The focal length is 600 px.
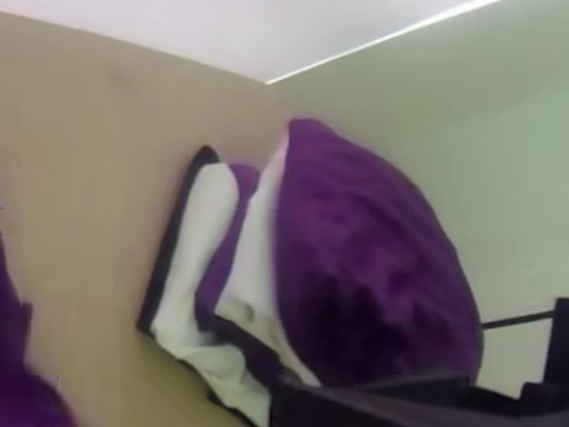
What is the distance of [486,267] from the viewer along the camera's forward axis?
1.489 metres

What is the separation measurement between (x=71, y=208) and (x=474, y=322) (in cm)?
39.8

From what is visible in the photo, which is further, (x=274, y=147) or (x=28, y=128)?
(x=274, y=147)

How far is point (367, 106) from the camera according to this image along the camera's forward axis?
126.8 cm

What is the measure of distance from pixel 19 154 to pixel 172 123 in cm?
17.7

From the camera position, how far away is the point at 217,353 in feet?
1.389

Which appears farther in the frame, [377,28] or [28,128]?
[377,28]

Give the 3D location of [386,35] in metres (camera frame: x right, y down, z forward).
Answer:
(0.187, -0.298, 0.985)

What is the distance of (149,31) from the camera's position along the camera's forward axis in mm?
714

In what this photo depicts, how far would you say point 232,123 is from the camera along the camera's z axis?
605 mm

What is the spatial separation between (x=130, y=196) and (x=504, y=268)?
124.1cm

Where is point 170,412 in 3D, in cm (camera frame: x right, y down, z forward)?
(-8.1, 14.9, 42.5)

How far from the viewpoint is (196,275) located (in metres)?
0.420

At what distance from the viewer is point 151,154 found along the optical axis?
474mm

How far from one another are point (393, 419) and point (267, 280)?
12.96 inches

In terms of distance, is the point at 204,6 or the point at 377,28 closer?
the point at 204,6

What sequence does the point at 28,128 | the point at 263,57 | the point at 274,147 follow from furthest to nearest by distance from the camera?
the point at 263,57 → the point at 274,147 → the point at 28,128

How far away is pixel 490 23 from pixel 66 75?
2.599 feet

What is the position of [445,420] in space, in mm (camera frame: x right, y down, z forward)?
(23, 26, 74)

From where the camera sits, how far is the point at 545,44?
0.972m

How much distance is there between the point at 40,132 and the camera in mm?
374

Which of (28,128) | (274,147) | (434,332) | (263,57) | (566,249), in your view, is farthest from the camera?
(566,249)

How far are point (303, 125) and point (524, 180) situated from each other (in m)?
1.035
